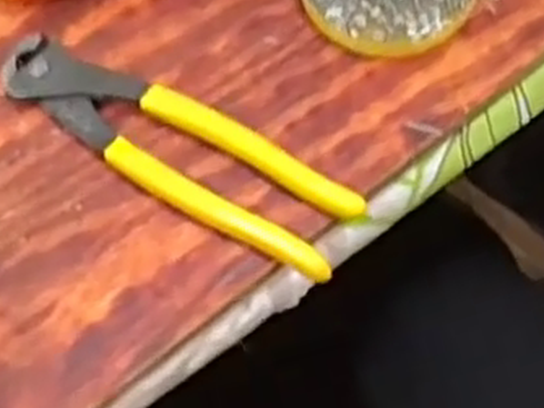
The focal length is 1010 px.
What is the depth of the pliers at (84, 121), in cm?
42.2
